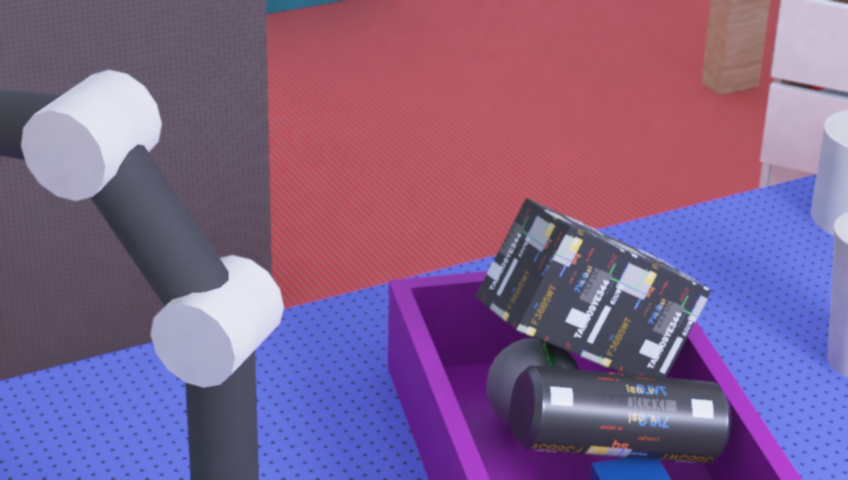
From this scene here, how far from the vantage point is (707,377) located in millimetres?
1159

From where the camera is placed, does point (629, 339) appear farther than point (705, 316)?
No

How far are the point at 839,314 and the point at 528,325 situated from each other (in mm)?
278

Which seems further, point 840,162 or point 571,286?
point 840,162

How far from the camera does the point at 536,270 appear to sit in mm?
1120

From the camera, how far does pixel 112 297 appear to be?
2734mm

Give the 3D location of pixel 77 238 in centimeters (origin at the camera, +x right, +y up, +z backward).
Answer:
(-53.2, 0.2, -265.5)

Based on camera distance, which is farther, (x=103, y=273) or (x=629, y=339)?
(x=103, y=273)

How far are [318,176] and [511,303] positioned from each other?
2.22 m

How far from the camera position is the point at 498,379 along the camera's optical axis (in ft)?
3.87

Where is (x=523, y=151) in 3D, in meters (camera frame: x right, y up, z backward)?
(0.198, 0.176, -3.445)

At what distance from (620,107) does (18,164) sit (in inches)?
58.69

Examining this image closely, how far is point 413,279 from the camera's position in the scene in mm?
1246

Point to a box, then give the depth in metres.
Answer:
(591, 293), 1.129 metres

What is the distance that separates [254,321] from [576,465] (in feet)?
1.05

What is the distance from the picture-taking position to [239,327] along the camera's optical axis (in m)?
0.94

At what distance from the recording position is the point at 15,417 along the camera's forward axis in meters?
1.22

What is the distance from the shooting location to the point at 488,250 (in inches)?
122.06
